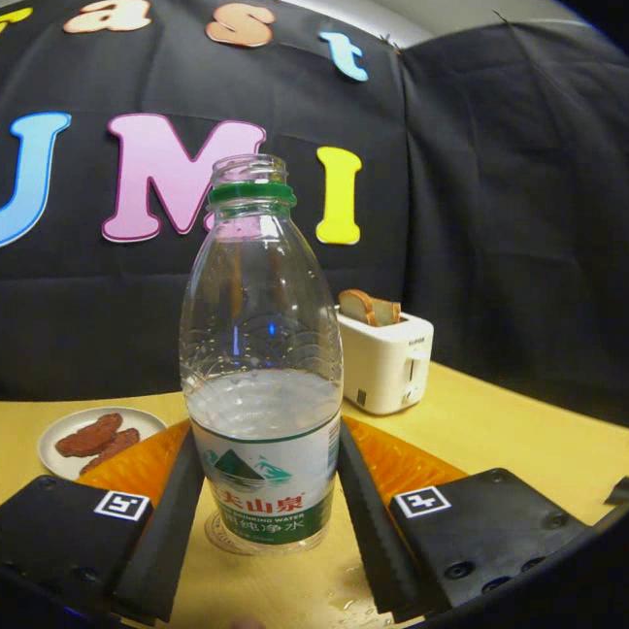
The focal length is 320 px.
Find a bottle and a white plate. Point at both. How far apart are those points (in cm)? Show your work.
Bottle: at (263, 367), depth ≈ 10.1 cm
White plate: at (58, 435), depth ≈ 34.7 cm
Gap in the image plane ≈ 38.7 cm
Depth gap = 34.7 − 10.1 = 24.6 cm
Distance = √(gap in the image plane² + depth gap²) = √(38.7² + 24.6²) = 45.9 cm
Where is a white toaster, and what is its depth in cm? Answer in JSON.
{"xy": [387, 363], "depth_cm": 43.5}
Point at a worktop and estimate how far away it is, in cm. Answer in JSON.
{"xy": [519, 445], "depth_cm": 31.0}
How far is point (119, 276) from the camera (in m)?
0.542
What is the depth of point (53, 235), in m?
0.468
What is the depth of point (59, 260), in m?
0.479
